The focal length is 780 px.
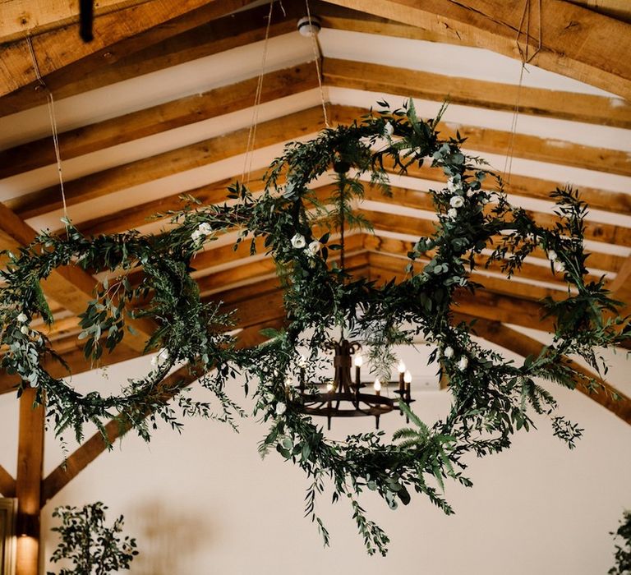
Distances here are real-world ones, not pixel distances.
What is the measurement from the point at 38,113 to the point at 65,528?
14.6ft

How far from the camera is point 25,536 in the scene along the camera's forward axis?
24.3 ft

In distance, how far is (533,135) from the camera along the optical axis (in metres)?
4.43

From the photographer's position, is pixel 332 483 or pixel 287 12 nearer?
pixel 287 12

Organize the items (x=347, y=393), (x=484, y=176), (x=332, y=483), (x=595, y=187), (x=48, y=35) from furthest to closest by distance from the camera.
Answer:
(x=332, y=483)
(x=595, y=187)
(x=347, y=393)
(x=48, y=35)
(x=484, y=176)

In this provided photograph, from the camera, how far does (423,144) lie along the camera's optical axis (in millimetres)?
2252

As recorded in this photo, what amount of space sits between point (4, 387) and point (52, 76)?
5.10 m

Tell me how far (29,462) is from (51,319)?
5.99m

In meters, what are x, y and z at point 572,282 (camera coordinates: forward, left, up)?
(2.26, -0.75, 0.02)

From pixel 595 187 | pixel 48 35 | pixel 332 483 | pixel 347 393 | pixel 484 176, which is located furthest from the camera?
pixel 332 483

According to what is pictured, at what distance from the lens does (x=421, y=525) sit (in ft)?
23.7

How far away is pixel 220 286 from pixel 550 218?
3047 millimetres

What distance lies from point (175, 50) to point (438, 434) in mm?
2490

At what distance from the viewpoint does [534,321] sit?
701 centimetres

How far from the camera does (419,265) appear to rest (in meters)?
6.89

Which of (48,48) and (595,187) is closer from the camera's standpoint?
(48,48)

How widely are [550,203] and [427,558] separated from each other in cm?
373

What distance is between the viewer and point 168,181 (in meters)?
5.11

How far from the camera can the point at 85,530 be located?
22.9 feet

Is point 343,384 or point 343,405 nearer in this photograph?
point 343,384

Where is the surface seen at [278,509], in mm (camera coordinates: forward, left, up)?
(7414, 357, -2121)

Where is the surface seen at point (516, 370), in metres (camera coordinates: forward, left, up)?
(2.18, -0.56, -0.23)

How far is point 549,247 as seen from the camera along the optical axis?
2271 millimetres
